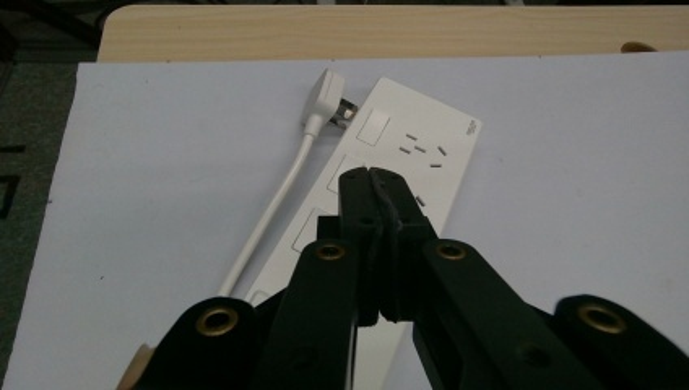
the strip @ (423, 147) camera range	244 mm
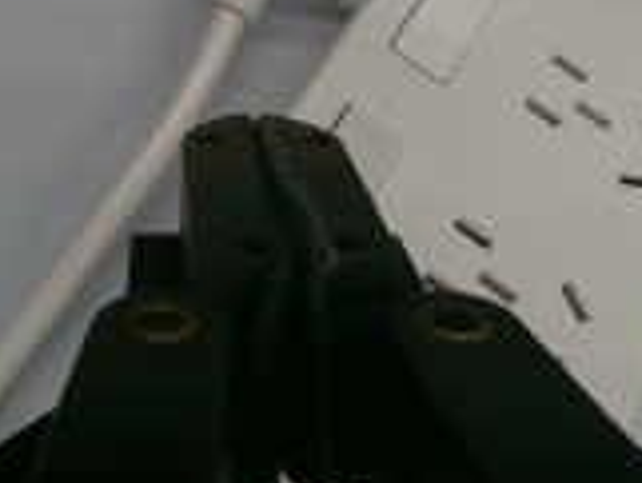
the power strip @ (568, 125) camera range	182 mm
